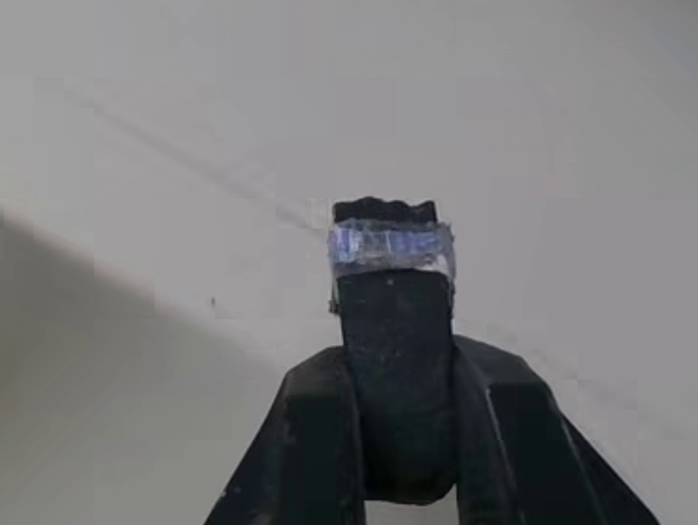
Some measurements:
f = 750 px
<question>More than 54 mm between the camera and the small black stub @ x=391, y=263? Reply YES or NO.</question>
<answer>YES</answer>
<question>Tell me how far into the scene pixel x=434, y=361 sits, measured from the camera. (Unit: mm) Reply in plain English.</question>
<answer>Relative to the camera, pixel x=434, y=361 sits at a depth of 89 mm.</answer>
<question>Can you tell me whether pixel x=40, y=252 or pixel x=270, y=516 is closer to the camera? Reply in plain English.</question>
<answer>Depth-wise, of pixel x=40, y=252 and pixel x=270, y=516, the nearer is pixel x=270, y=516.</answer>
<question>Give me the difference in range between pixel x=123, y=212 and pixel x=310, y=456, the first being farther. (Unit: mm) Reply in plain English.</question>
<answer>Along the optical axis, pixel x=123, y=212 is offset behind pixel x=310, y=456 by 117 mm.</answer>
